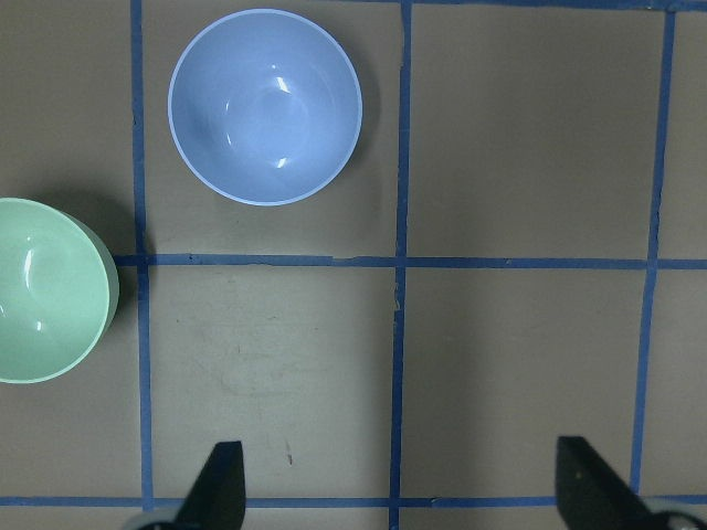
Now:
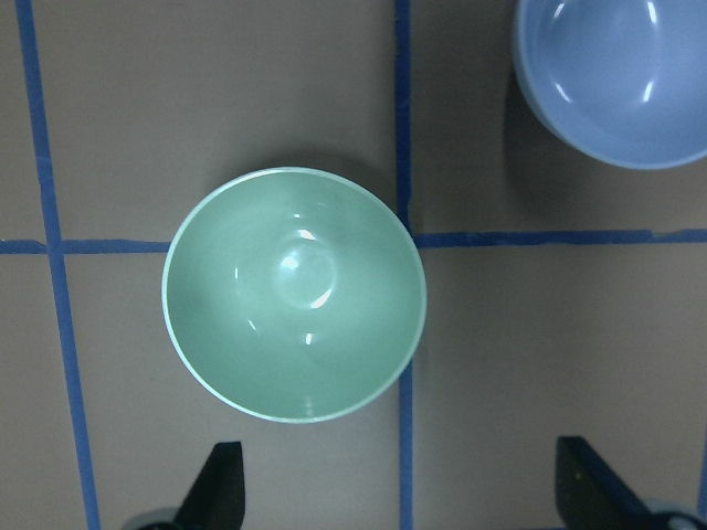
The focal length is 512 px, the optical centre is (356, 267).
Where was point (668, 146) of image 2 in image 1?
[301, 192]
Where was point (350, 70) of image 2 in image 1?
[101, 134]
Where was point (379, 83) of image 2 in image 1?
[122, 144]
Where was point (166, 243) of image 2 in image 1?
out of view
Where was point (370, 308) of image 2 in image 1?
[110, 306]
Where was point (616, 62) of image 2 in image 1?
[287, 133]
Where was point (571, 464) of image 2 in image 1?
on the gripper
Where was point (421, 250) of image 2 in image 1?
[156, 265]
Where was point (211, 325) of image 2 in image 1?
out of view
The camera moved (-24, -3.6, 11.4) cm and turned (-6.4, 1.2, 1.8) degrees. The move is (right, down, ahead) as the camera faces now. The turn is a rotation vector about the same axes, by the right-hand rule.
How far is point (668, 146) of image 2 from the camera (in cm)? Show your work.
Same point in image 1: (301, 192)
Lens distortion: small
Without the rotation = (301, 192) rotated by (6.4, -1.2, -1.8) degrees = (285, 134)
Shift in x = 285 - 668 = -383 px
Pixels from centre = 285 - 356 = -71 px
Depth = (focal length · move right - pixels from centre · move ahead) / shift = (512 · (-24) - (-71) · 11.4) / (-383) = (-12288 - (-809.4)) / (-383) = -11478.6 / (-383) = 30.0 cm
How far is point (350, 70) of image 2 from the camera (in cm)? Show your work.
Same point in image 1: (101, 134)
Lens distortion: small
Without the rotation = (101, 134) rotated by (6.4, -1.2, -1.8) degrees = (73, 78)
Shift in x = 73 - 350 = -277 px
Pixels from centre = 73 - 356 = -283 px
Depth = (focal length · move right - pixels from centre · move ahead) / shift = (512 · (-24) - (-283) · 11.4) / (-277) = (-12288 - (-3226.2)) / (-277) = -9061.8 / (-277) = 32.7 cm
